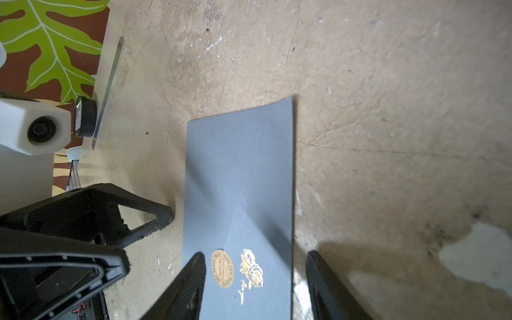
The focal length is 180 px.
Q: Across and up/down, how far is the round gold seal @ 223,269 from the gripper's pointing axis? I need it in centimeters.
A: Shift 2.5 cm left and 4.4 cm down.
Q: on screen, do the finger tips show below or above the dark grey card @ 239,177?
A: The finger tips appear below the dark grey card @ 239,177 in the image.
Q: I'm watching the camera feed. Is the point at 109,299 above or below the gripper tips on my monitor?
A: The point at 109,299 appears below the gripper tips in the shot.
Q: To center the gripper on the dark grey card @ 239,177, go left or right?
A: The answer is left.
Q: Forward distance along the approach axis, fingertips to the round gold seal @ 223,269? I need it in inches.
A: Approx. 1.0 in.
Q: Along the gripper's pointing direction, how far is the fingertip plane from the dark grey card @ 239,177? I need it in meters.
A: Close to 0.050 m.
